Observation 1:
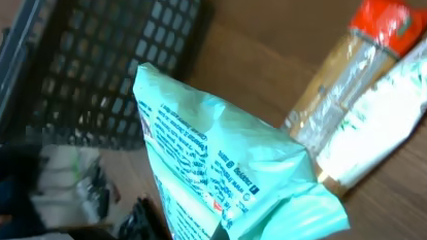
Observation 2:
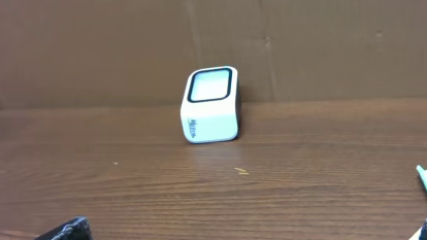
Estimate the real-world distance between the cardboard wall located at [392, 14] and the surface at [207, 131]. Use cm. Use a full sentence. The Euclidean distance from the cardboard wall located at [392, 14] to the surface at [207, 131] measures 35.5 centimeters.
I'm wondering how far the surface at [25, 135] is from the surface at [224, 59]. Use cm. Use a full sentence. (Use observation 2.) The 3D distance between the surface at [224, 59] and the surface at [25, 135] comes to 45.1 centimeters.
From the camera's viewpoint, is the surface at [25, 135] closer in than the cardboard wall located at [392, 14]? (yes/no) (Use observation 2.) no
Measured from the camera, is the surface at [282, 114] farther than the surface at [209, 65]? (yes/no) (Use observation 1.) no
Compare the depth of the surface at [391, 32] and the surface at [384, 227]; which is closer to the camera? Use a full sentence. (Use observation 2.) Between the surface at [391, 32] and the surface at [384, 227], the one closer to the camera is the surface at [384, 227].
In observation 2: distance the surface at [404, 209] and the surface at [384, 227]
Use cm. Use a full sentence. Taking depth into account, the surface at [404, 209] and the surface at [384, 227] are 3.6 centimeters apart.
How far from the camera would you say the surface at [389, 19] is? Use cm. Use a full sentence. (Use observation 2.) The surface at [389, 19] lies at roughly 51.2 centimeters from the camera.
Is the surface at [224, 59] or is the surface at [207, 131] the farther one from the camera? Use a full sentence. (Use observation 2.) Of the pair the surface at [224, 59] and the surface at [207, 131], the one farther out is the surface at [224, 59].
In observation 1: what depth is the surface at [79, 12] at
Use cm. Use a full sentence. Along the camera's viewing axis, the surface at [79, 12] is 51.2 centimeters out.
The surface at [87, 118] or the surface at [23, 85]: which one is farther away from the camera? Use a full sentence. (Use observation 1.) Between the surface at [87, 118] and the surface at [23, 85], the greater distance from the camera belongs to the surface at [87, 118].
